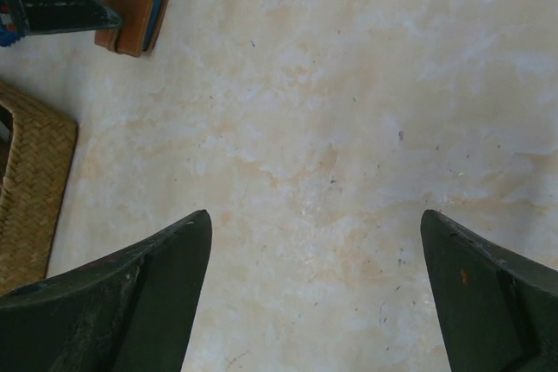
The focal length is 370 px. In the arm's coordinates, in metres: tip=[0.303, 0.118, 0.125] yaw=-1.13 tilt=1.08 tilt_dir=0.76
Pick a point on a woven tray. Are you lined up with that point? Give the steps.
Woven tray: pixel (22, 173)
Where the gripper would land if it went straight down: (404, 217)
Gap right in the picture ~ -0.426 m
Gap up in the picture ~ 0.045 m
Picture right, in the arm's axes = (cos(yaw), sin(yaw)) = (cos(-1.13), sin(-1.13)) = (0.427, -0.904)
Picture up, in the arm's axes = (-sin(yaw), cos(yaw)) = (0.904, 0.427)
Move = gap right * picture right + gap up * picture up = -0.426 * (0.427, -0.904) + 0.045 * (0.904, 0.427) = (-0.141, 0.404) m
Goal = tip + move = (0.303, 0.118) + (-0.141, 0.404) = (0.162, 0.522) m
Distance to move = sqrt((-0.141)**2 + 0.404**2) = 0.428 m
Lined up (within 0.02 m)? 0.428 >= 0.02, so no
